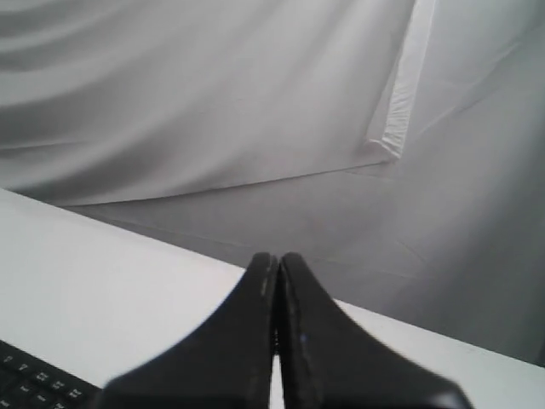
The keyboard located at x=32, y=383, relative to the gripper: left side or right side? left
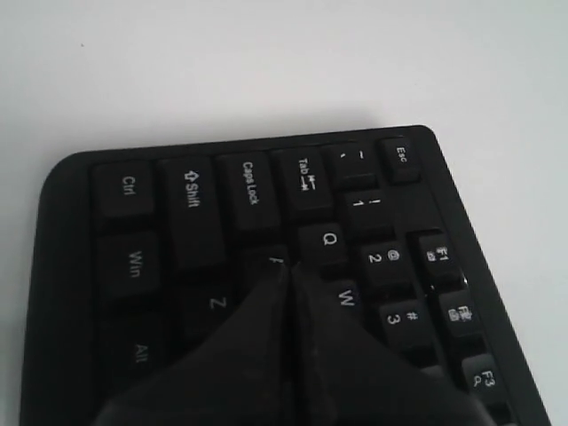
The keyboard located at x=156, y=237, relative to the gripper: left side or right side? left
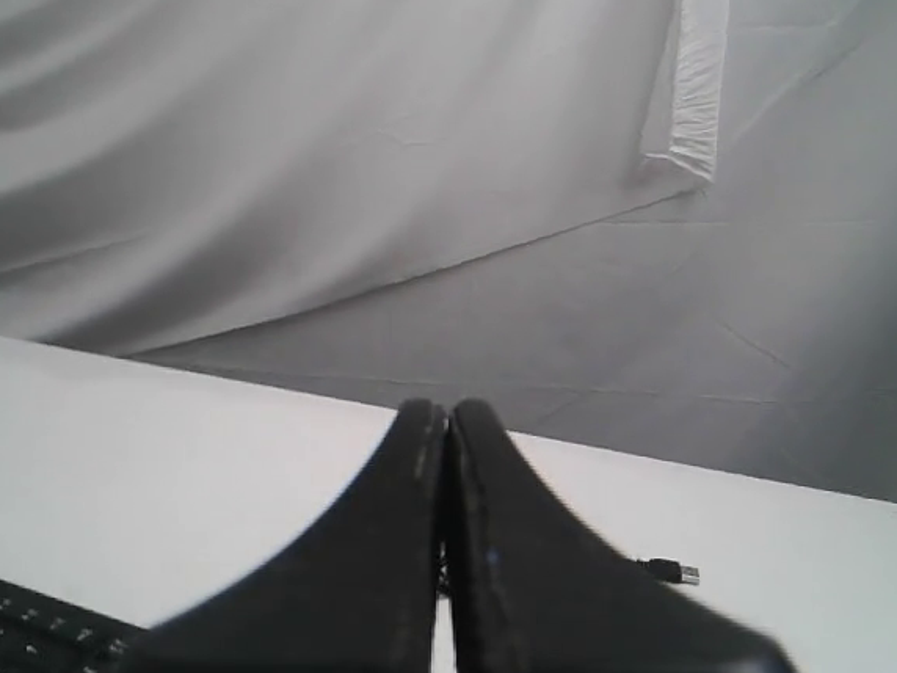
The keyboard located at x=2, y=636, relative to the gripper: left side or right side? left
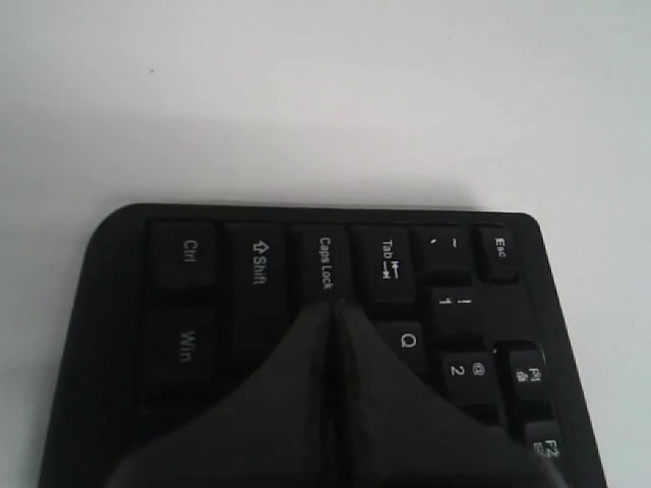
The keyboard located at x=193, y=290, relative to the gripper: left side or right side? left
